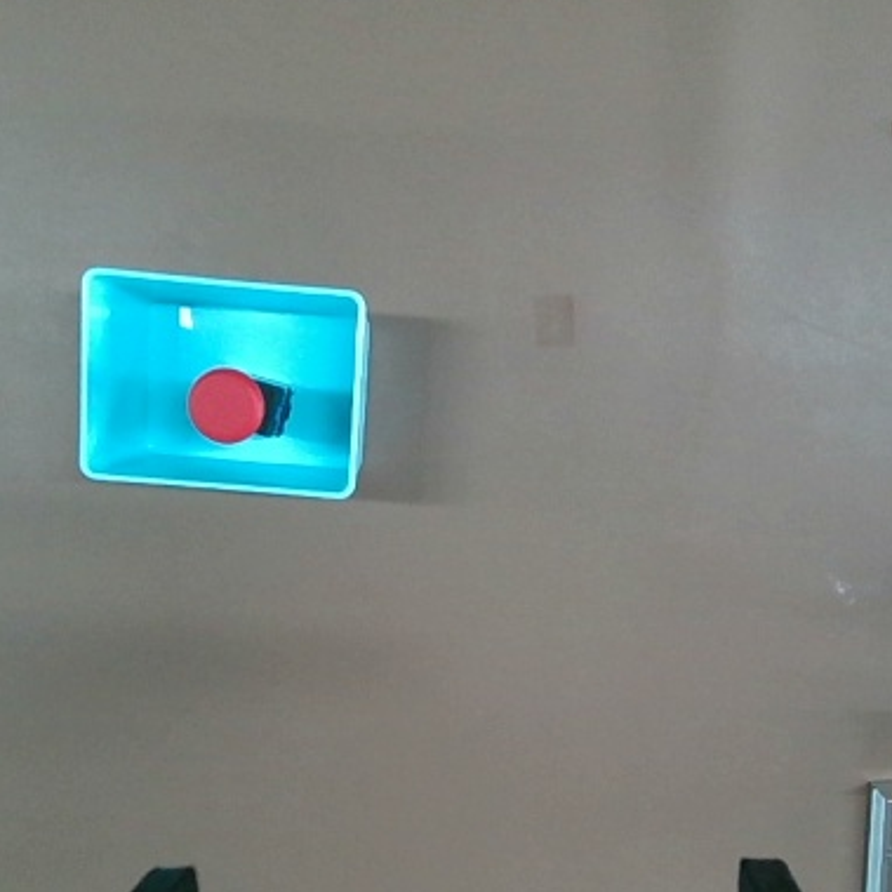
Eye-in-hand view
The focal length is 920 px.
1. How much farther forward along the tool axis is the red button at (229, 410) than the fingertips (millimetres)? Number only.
314
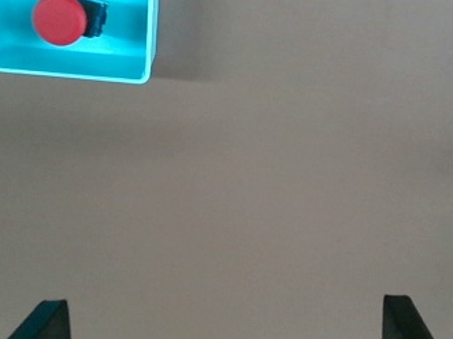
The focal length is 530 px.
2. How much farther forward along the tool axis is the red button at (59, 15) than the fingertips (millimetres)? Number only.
231
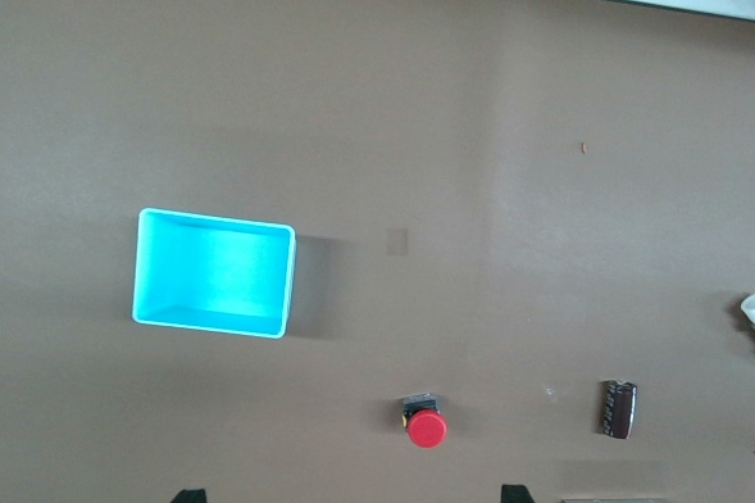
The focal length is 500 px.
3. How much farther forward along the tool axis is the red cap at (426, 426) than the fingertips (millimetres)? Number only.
327
